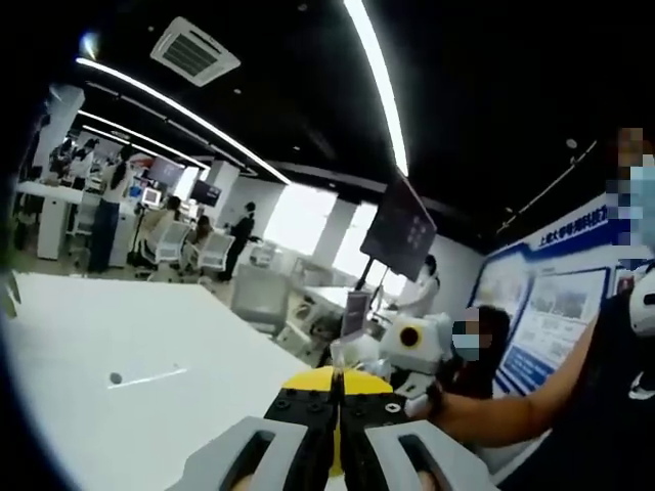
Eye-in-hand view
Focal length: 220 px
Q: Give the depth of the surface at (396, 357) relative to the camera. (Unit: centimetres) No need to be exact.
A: 23 centimetres.
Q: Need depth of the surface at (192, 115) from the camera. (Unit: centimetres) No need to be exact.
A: 232 centimetres.
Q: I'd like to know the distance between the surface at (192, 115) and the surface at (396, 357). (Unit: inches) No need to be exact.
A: 163 inches.
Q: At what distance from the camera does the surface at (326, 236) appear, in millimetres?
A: 4764 millimetres.
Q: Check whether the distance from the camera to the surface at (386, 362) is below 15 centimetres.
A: No.
